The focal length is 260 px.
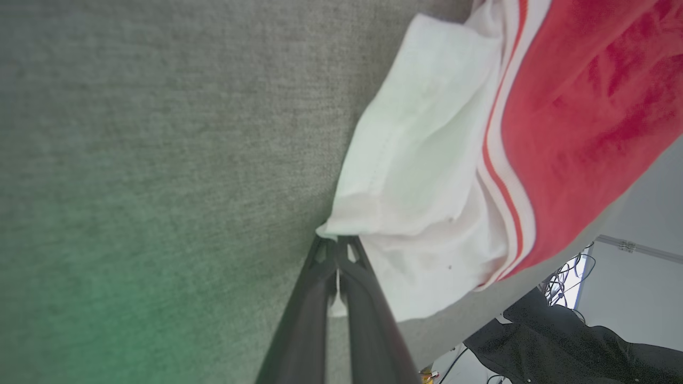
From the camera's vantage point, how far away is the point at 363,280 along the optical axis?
0.073 m

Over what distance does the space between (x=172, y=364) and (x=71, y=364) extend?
2.7 centimetres

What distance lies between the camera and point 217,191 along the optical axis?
7.2 centimetres

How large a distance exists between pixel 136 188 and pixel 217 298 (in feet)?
0.137

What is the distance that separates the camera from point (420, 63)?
3.26 inches

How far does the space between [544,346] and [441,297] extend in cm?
75.5

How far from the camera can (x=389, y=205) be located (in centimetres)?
10.2

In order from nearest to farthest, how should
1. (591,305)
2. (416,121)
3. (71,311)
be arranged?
(71,311)
(416,121)
(591,305)

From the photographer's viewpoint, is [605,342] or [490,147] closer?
[490,147]

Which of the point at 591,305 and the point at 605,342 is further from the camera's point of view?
the point at 591,305

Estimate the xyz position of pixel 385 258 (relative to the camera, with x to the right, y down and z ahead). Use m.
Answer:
(0.019, 0.032, 0.112)

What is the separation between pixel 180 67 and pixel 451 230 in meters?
0.117

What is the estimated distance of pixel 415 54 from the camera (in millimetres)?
81

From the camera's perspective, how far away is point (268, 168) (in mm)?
77

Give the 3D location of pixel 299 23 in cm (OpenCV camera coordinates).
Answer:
(-1.1, -4.3, 6.9)

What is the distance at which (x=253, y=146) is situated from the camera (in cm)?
7.3

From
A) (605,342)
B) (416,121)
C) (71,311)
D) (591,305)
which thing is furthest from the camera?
(591,305)

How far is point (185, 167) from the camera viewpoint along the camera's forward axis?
67 mm

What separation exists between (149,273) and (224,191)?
0.100ft

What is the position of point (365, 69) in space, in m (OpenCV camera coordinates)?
(0.008, -0.036, 0.082)

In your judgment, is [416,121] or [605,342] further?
[605,342]

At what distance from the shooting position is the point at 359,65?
0.266 ft

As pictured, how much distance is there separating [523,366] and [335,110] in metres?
0.851
